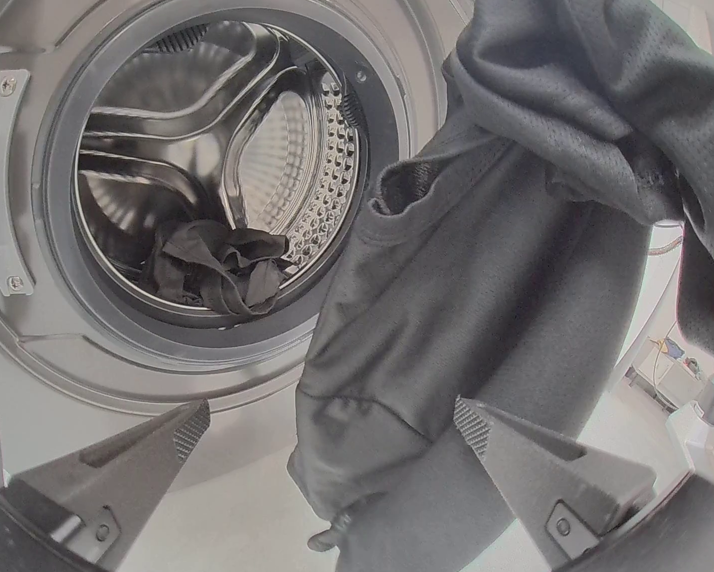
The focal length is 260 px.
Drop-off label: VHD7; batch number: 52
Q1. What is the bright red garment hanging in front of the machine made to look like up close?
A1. It's dark grey, not bright red.

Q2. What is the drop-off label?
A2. VHD7

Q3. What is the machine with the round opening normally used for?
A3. It is normally used for washing clothes.

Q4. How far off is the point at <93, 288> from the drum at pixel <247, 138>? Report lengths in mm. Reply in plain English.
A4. Straight-line distance, the drum at pixel <247, 138> to the point at <93, 288>: 363 millimeters.

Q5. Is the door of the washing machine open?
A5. Yes, it's open.

